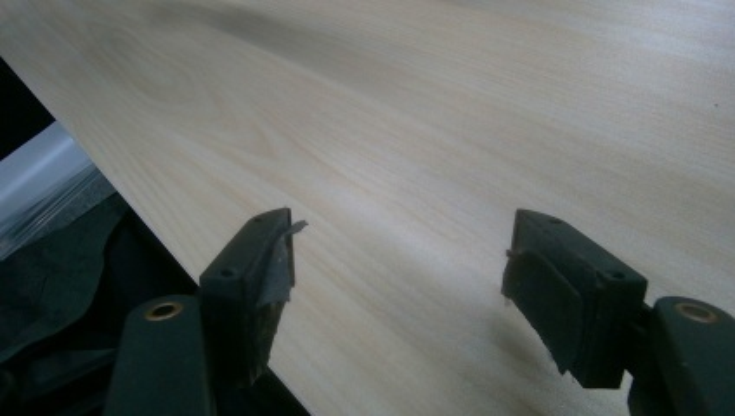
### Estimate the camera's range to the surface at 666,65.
5.8 in.

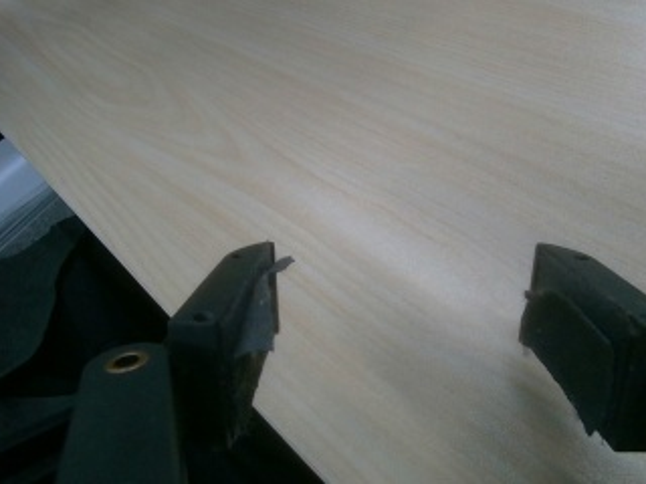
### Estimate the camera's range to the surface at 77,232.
15.1 in.

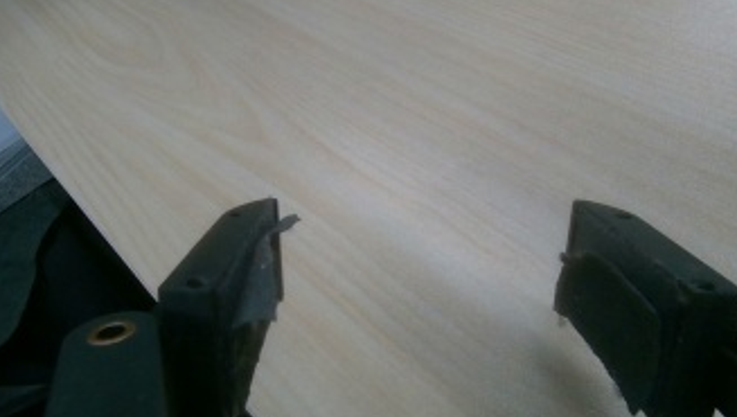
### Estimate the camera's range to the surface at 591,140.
5.6 in.

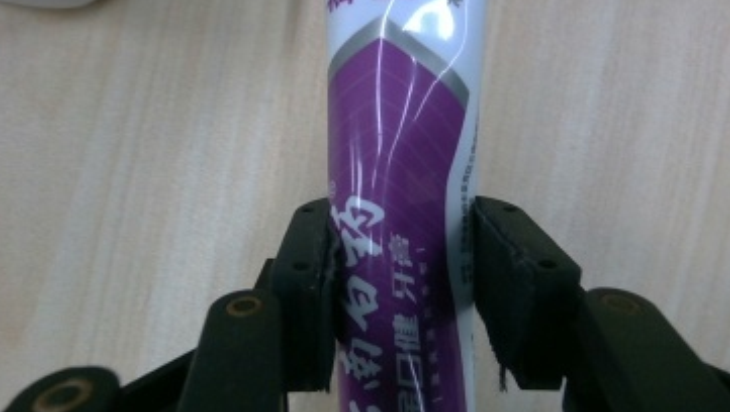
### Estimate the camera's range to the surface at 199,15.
4.2 in.

